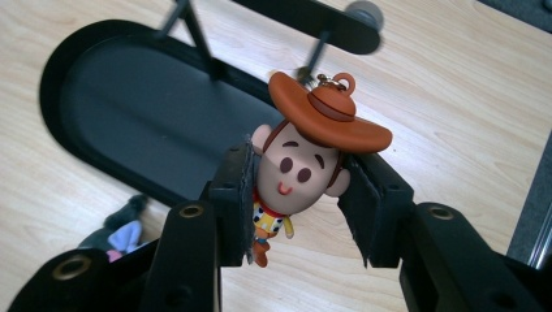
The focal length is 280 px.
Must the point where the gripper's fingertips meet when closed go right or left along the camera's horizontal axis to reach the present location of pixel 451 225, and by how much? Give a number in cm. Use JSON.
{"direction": "right", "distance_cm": 3.2}

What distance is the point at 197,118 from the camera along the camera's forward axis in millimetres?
311

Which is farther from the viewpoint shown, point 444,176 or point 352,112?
point 444,176

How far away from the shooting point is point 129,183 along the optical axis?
290mm

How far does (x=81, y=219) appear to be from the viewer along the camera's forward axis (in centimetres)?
29.8

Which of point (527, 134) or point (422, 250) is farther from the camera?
point (527, 134)

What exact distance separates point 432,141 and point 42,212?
0.432 meters

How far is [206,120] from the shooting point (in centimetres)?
31.1

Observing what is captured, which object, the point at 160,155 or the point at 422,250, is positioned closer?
the point at 422,250

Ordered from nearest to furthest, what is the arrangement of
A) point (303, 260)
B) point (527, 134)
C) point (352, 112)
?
1. point (352, 112)
2. point (303, 260)
3. point (527, 134)

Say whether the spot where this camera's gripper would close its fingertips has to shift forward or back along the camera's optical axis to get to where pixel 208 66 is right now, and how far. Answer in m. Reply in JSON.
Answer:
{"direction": "forward", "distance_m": 0.179}

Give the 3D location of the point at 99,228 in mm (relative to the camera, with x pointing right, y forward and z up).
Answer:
(-186, 298, -77)

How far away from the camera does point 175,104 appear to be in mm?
312

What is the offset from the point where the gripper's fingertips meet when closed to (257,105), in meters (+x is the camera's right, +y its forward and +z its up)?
(-0.029, 0.201, 0.062)

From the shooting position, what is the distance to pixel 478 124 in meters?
0.322

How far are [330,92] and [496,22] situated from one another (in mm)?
381

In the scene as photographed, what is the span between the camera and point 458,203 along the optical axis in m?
0.311

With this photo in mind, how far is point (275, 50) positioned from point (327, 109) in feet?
0.873

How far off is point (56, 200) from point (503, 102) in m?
0.511

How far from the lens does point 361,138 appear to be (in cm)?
8.2

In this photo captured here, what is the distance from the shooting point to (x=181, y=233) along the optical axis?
6.3cm

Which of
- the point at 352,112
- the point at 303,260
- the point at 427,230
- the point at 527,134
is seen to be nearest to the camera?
the point at 427,230

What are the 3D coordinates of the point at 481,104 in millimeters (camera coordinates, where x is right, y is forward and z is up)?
(238, 324, 59)

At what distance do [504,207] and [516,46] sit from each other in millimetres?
192

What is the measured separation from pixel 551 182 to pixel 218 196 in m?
0.595

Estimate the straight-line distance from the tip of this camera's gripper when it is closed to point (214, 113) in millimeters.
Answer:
220

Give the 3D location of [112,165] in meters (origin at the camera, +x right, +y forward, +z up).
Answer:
(-0.175, 0.303, -0.011)
